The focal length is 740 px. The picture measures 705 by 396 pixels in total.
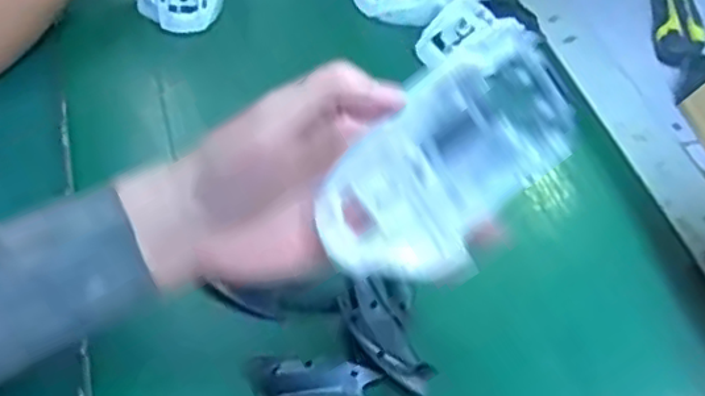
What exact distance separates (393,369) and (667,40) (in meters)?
0.428

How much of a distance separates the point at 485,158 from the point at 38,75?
377 millimetres

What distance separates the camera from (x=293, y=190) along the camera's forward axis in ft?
1.081

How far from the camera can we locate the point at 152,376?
40.8 cm

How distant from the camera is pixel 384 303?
45.1cm

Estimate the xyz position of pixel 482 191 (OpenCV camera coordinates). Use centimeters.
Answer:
(5.6, -0.2, 33.8)

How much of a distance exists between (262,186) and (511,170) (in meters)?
0.108

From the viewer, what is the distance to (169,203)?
32.0cm

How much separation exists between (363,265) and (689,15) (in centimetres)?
50.6

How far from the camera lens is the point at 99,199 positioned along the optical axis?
0.321m

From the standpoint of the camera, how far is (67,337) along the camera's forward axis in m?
0.339

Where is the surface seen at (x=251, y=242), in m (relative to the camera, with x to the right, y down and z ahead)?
(-0.048, 0.021, 0.340)

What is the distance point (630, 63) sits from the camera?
2.196 ft

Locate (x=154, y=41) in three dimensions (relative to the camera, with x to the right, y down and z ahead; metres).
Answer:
(-0.163, -0.126, 0.611)

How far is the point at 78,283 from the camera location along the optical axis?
326 millimetres

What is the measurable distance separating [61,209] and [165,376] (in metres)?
0.130

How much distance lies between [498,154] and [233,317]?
187 millimetres

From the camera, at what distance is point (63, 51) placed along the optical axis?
1.912 ft
